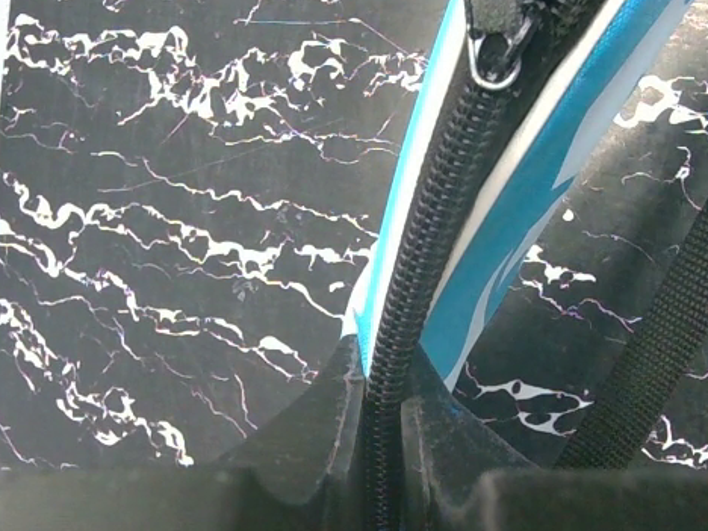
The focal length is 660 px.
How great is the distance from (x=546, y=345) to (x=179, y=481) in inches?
13.05

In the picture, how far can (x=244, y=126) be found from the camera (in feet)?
1.461

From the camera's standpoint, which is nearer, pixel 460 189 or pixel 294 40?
pixel 460 189

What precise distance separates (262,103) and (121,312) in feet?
0.671

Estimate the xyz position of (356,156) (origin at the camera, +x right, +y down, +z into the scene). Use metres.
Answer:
(0.002, -0.066, 0.400)

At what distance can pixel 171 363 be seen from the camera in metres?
0.494

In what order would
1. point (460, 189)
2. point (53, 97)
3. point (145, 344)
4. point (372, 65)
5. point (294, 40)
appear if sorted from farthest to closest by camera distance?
1. point (53, 97)
2. point (145, 344)
3. point (294, 40)
4. point (372, 65)
5. point (460, 189)

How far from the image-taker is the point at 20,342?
0.593 meters

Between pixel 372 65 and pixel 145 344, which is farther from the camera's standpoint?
pixel 145 344

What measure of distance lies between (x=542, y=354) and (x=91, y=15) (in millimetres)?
426

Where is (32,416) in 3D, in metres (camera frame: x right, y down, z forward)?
(-0.282, 0.134, 0.590)

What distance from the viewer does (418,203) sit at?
0.306ft

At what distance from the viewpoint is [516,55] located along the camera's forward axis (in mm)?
84

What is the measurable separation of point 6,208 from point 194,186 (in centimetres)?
22.8

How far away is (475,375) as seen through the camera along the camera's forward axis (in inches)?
14.41

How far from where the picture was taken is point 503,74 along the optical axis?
85 mm

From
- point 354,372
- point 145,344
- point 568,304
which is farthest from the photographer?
point 145,344

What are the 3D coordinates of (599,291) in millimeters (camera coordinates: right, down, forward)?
(126, 13, 328)

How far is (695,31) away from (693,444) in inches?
7.77

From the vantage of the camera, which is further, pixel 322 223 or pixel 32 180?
pixel 32 180

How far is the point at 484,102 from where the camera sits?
0.282ft

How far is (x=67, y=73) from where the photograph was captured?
540 millimetres

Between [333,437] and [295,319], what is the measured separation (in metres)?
0.345
